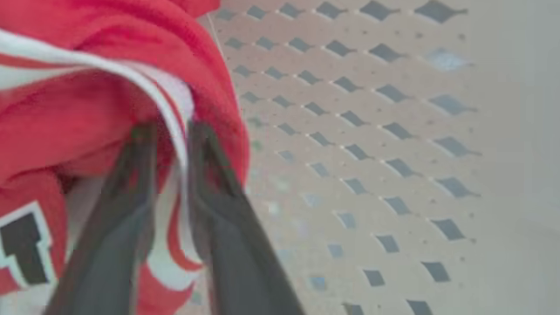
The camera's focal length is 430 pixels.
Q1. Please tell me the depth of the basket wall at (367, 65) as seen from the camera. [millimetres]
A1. 122 mm from the camera.

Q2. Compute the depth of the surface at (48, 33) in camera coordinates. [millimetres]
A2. It's roughly 81 mm from the lens.

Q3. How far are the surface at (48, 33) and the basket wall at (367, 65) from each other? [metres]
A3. Roughly 0.083 m.

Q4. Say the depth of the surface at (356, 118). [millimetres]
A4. The camera is 137 mm from the surface at (356, 118).

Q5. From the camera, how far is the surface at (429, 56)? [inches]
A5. Depth: 4.3 in.

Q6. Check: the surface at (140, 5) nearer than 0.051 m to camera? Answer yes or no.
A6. No

